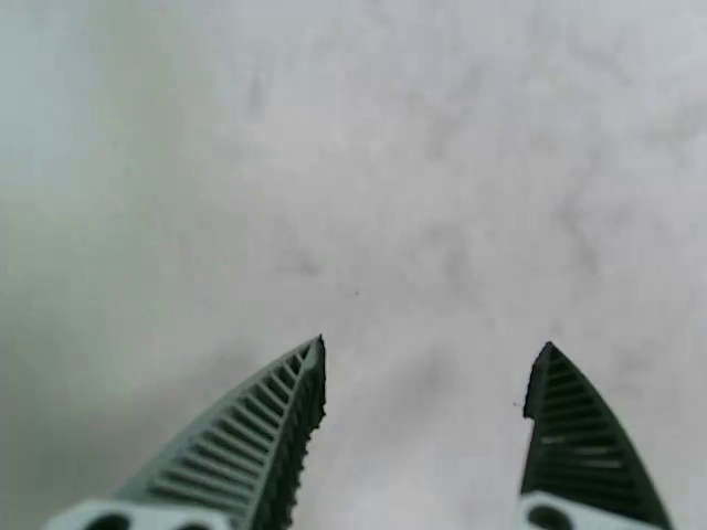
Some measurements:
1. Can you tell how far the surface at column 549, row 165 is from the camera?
Approximately 13.0 cm
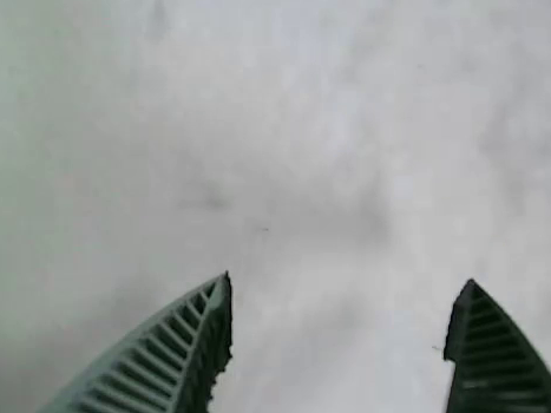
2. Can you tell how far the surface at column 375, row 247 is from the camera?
Approximately 13.6 cm
